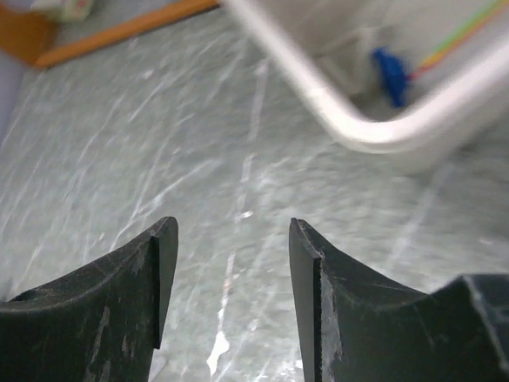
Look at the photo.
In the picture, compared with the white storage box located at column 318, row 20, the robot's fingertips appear lower.
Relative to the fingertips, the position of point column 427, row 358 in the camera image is lower.
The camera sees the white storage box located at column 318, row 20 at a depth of 361 mm.
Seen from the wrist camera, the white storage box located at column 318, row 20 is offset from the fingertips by 73 mm right.
